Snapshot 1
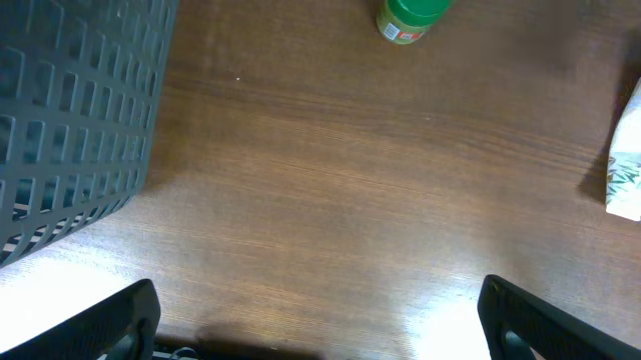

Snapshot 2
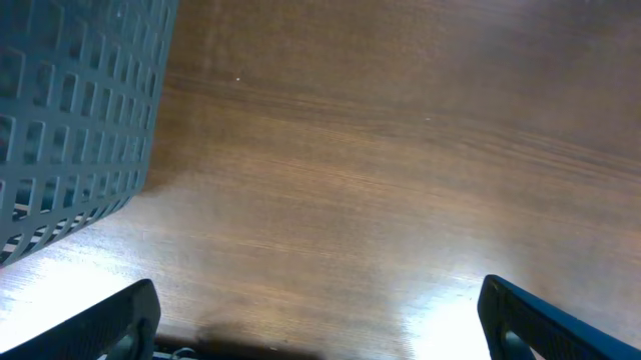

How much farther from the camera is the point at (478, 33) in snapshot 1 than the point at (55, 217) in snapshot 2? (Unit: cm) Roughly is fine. 18 centimeters
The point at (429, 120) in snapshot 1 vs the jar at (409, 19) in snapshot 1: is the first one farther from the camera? yes
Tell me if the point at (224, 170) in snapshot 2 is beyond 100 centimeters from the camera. no
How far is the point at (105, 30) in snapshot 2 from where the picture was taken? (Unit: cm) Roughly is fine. 25 centimeters
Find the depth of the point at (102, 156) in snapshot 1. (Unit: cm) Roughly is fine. 29 centimeters
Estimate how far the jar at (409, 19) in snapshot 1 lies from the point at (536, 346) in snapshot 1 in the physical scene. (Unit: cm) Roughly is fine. 35 centimeters
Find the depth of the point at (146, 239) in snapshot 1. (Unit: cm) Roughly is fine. 42 centimeters
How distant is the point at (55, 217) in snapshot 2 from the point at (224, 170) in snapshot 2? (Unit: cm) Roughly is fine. 20 centimeters
